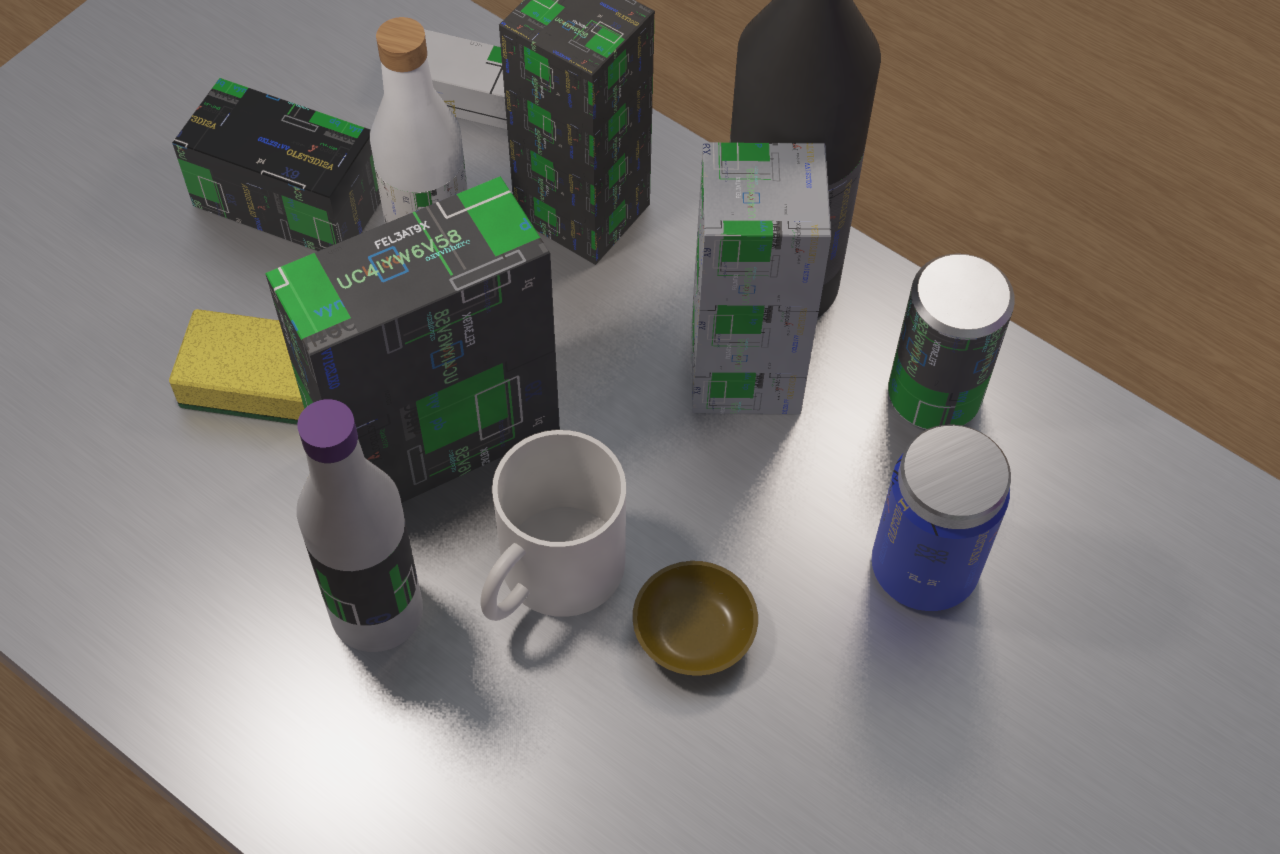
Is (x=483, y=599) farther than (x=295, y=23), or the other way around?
(x=295, y=23)

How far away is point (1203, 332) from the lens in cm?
237.0

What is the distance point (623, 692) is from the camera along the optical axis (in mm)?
1110

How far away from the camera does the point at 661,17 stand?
8.718 ft

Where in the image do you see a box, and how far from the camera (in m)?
(429, 335), 1.040 m

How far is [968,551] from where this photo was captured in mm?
1066

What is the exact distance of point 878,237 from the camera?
244.7cm

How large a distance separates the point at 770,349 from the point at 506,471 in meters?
0.19

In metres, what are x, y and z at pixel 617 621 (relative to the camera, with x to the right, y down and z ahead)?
(-0.014, 0.125, 1.135)

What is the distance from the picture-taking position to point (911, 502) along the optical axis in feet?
3.43

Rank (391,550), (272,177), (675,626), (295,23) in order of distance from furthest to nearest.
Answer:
(295,23), (272,177), (675,626), (391,550)

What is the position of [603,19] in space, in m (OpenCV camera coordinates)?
(-0.023, -0.262, 1.134)

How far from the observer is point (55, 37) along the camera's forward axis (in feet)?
4.57

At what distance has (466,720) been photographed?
3.606 ft

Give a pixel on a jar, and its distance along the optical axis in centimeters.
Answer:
(941, 517), 103.6 centimeters

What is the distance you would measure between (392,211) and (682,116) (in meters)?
1.41

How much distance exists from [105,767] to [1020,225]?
1.40 meters

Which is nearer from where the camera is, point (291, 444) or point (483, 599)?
point (483, 599)

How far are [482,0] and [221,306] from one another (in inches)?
59.84
